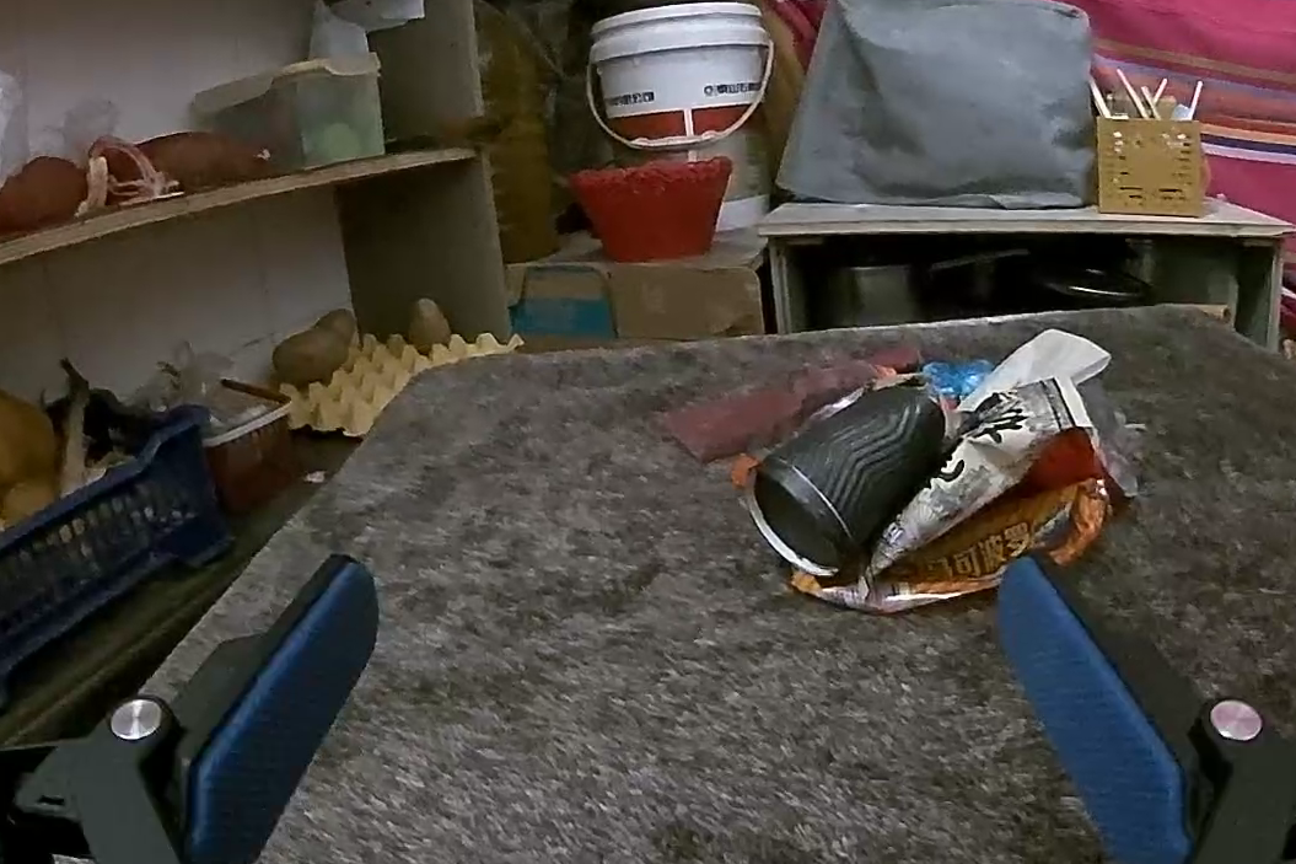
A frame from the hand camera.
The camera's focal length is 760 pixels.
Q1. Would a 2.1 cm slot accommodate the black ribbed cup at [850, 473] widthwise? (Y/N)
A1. N

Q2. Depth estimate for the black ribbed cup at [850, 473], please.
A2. 29.4 cm, roughly.

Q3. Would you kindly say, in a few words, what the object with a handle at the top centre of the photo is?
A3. A lidded plastic bucket

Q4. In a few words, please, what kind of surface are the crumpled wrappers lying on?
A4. A grey, fuzzy fabric-covered table

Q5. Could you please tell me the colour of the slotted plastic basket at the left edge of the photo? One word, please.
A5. Blue

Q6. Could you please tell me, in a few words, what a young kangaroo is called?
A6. A joey

